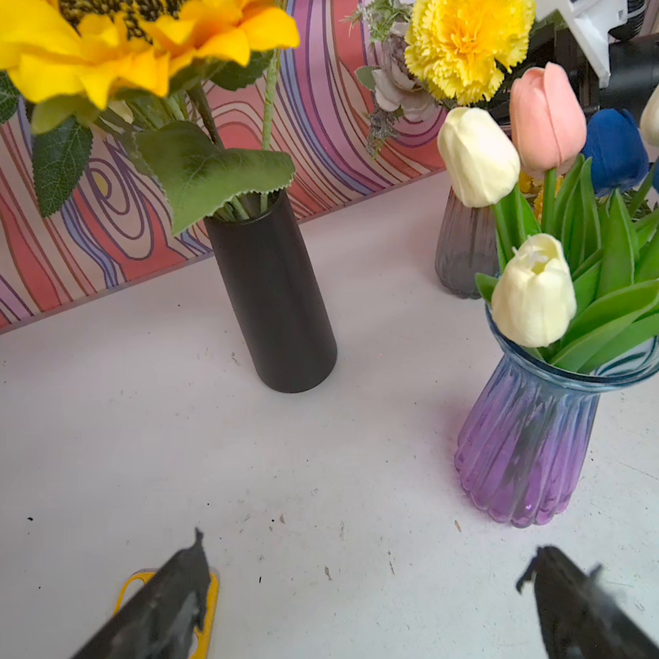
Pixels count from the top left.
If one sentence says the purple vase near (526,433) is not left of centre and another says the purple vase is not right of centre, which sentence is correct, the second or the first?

the first

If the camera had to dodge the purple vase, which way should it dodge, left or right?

left

